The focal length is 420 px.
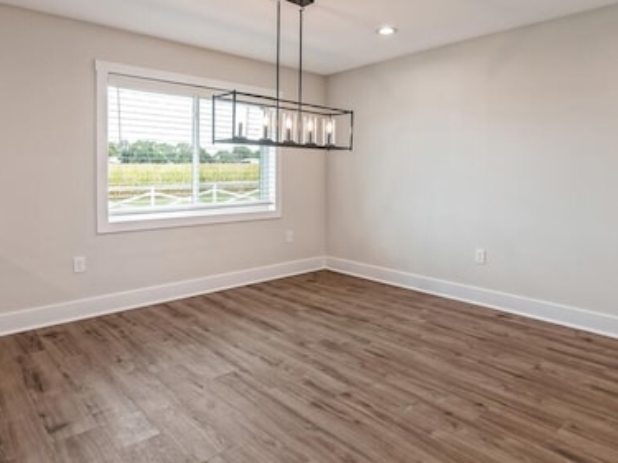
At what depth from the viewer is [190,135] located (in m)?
4.37

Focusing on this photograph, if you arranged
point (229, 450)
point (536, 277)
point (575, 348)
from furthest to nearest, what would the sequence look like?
point (536, 277) → point (575, 348) → point (229, 450)

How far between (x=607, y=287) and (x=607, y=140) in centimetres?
116

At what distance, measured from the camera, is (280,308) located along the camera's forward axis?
403 cm

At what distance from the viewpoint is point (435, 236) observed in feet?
14.6

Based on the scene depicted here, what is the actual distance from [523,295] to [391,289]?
52.4 inches

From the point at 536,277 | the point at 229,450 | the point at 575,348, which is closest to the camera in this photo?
the point at 229,450

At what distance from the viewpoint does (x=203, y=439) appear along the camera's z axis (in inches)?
84.6

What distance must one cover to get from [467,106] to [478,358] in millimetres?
2380

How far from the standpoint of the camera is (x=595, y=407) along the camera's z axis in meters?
2.37

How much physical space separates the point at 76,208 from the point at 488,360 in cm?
346

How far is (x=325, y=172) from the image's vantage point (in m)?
5.57

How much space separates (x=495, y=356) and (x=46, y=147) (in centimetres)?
380

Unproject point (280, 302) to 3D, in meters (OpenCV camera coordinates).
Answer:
(-0.27, 0.67, 4.22)

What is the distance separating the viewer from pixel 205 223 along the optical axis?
177 inches

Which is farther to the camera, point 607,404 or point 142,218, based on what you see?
point 142,218

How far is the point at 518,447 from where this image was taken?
206 centimetres

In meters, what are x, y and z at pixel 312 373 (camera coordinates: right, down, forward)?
(0.02, 0.88, 2.79)

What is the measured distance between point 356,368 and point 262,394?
2.14ft

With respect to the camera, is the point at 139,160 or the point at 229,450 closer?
the point at 229,450

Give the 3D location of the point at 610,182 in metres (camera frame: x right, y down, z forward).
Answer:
(2.36, -0.40, 3.24)

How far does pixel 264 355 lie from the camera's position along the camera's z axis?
3053 mm

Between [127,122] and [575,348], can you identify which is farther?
[127,122]
